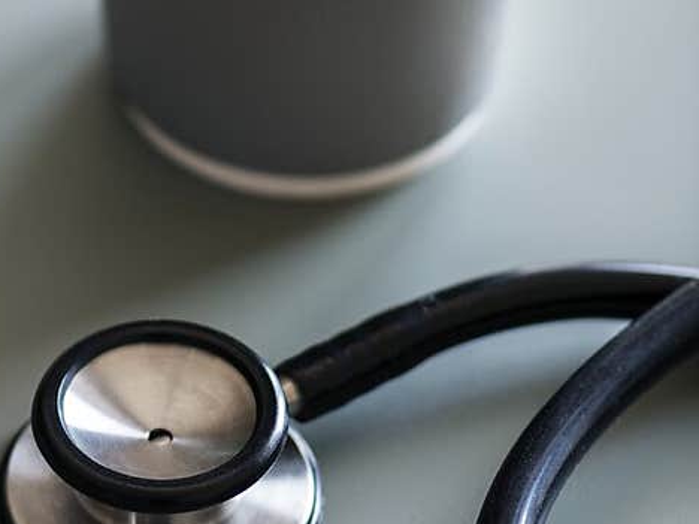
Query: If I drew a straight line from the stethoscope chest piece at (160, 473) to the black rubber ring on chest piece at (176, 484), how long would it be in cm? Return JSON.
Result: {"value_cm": 1}
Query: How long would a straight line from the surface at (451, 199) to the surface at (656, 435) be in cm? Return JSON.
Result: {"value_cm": 6}
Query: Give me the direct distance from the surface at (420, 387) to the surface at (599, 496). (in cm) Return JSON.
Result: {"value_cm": 3}
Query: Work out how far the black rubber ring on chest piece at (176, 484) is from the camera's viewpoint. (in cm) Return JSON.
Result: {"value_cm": 45}
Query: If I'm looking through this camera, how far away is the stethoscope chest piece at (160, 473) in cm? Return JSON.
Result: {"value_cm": 46}
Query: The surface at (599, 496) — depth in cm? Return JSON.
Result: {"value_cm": 48}
